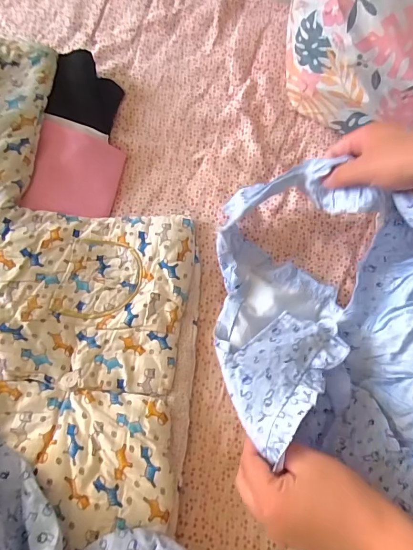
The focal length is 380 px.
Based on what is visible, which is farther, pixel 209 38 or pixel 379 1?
pixel 209 38

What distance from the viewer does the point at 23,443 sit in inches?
13.05

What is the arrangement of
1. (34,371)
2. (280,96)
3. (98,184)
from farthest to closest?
(280,96), (98,184), (34,371)

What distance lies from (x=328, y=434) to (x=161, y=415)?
0.550ft

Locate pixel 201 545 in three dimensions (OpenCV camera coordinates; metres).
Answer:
(-0.004, 0.253, 0.352)

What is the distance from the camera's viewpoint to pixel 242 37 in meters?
0.523

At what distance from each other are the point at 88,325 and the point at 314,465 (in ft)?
0.793

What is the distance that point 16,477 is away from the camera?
0.306m

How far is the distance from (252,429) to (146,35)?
0.518 meters

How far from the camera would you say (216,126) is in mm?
490

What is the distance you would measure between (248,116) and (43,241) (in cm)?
29.7

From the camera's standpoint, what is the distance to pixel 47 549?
26.8cm

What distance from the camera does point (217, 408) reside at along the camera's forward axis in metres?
0.389

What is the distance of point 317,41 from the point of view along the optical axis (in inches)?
16.69

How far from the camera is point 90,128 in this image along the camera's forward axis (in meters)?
0.449

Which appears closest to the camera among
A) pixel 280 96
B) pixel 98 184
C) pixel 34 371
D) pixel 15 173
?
pixel 34 371

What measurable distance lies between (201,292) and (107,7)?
434 mm

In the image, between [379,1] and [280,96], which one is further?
[280,96]

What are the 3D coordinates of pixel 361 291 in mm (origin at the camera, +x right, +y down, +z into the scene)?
(165, 18, 401)

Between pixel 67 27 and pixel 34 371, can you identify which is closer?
pixel 34 371

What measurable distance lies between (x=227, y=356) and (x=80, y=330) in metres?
0.150

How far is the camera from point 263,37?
20.78 inches

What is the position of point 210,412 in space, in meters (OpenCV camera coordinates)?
(0.004, 0.142, 0.387)
